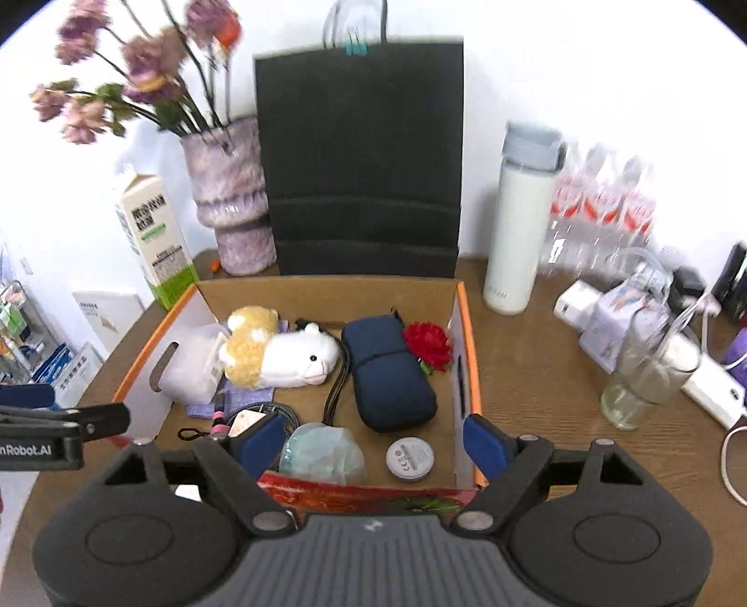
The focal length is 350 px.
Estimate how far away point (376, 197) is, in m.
0.402
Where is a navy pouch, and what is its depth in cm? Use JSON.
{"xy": [388, 374], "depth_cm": 32.2}
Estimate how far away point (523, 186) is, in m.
0.314
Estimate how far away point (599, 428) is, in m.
0.297
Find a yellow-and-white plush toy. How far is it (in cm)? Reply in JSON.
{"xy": [280, 355], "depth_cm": 32.7}
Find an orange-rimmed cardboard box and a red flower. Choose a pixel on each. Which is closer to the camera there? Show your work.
Orange-rimmed cardboard box: at (468, 346), depth ≈ 29.1 cm
Red flower: at (430, 346), depth ≈ 34.2 cm
Compare the depths: 29.1 < 34.2
Closer to the camera: orange-rimmed cardboard box
